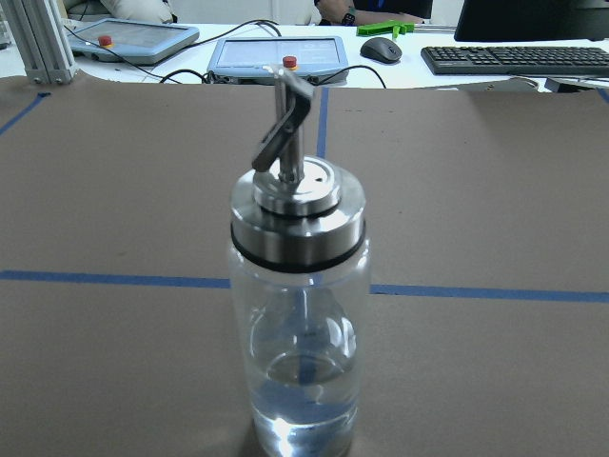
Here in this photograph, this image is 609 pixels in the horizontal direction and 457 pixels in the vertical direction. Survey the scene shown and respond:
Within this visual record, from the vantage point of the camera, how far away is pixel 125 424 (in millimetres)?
263

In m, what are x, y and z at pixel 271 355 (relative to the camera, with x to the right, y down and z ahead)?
(-0.014, 0.053, 0.183)

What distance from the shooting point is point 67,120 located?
567 mm

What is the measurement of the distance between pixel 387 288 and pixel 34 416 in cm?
25.3

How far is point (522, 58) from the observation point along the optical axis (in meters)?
0.998

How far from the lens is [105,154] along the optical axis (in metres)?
0.504

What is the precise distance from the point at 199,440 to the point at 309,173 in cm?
18.3

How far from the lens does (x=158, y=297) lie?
0.340 metres

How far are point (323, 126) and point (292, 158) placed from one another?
0.424 meters

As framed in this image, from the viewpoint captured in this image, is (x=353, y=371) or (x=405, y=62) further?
(x=405, y=62)

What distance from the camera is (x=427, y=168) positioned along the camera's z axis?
48.6 centimetres

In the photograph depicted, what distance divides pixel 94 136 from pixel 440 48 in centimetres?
83.4

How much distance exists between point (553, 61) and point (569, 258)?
79.6cm

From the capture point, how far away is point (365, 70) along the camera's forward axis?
3.194 ft

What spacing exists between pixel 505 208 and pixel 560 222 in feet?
0.163

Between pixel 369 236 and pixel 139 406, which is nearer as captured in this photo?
pixel 139 406

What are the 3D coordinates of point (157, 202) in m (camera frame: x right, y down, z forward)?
(-0.146, -0.024, 0.434)

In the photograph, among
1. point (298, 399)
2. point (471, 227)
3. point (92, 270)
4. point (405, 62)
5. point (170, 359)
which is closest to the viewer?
point (298, 399)

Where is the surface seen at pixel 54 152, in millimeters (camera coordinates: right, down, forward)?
(-288, -85, 505)

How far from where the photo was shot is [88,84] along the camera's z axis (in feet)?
2.120

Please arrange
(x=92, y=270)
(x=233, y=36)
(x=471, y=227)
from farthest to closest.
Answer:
(x=233, y=36) > (x=471, y=227) > (x=92, y=270)

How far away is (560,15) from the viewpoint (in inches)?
27.75

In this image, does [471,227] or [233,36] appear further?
[233,36]
